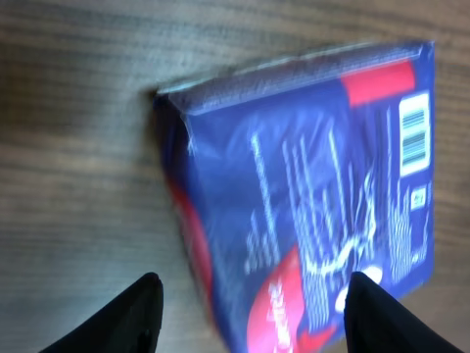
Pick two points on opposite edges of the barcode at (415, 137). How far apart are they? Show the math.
Actual size ≈ 3.3 cm
Edges: (415, 96), (415, 172)
Size in pixels = 172 − 96 = 76 px
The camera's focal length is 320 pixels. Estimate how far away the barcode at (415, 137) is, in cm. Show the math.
Distance from the camera = focal length × actual size ÷ size in pixels = 320 × 3.3 ÷ 76 = 13.9 cm
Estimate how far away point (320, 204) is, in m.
0.12
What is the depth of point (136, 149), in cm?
14.4
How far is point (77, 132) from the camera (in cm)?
13.3
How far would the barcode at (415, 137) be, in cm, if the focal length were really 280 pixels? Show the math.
Distance from the camera = focal length × actual size ÷ size in pixels = 280 × 3.3 ÷ 76 = 12.2 cm
